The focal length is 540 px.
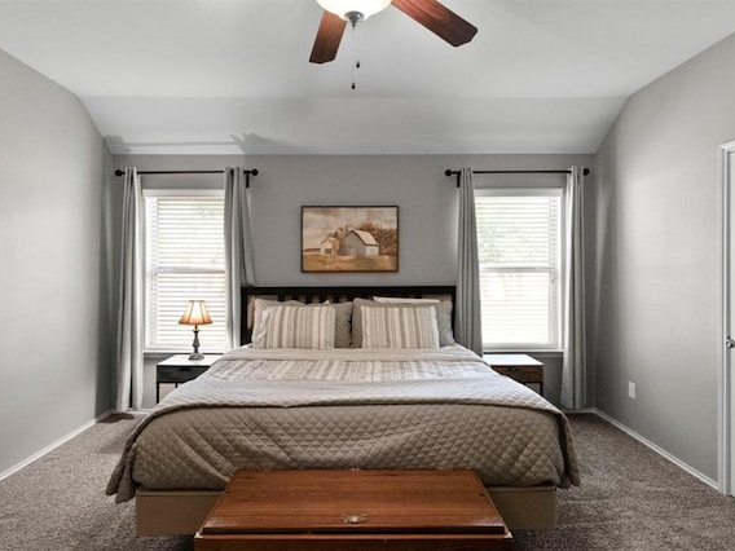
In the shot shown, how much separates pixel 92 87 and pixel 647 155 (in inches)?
168

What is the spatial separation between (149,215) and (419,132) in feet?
8.43

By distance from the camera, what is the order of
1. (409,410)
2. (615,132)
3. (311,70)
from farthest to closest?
(615,132) > (311,70) > (409,410)

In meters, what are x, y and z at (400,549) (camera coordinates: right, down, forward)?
(0.11, 0.94, 1.87)

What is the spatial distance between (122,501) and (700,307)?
3.49 meters

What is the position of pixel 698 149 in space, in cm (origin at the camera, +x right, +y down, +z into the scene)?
(212, -81, 352)

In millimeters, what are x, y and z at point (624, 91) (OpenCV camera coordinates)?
(2009, -1443, 4291)

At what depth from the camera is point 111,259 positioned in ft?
16.0

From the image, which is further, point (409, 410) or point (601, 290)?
point (601, 290)

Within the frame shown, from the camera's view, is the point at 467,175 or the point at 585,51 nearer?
the point at 585,51

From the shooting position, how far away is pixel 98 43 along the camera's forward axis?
3407 mm

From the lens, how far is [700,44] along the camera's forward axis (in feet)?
11.1

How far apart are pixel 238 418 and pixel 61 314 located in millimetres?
2427

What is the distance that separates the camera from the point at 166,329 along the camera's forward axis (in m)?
5.03

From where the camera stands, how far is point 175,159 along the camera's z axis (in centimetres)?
492

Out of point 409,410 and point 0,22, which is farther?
point 0,22

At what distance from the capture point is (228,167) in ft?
15.7

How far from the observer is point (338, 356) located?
371 centimetres

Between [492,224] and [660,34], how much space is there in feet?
6.82

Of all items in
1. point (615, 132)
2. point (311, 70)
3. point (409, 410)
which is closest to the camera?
point (409, 410)

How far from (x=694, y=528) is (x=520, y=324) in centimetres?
244

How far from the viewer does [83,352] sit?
14.6ft

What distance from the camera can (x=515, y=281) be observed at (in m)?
5.06
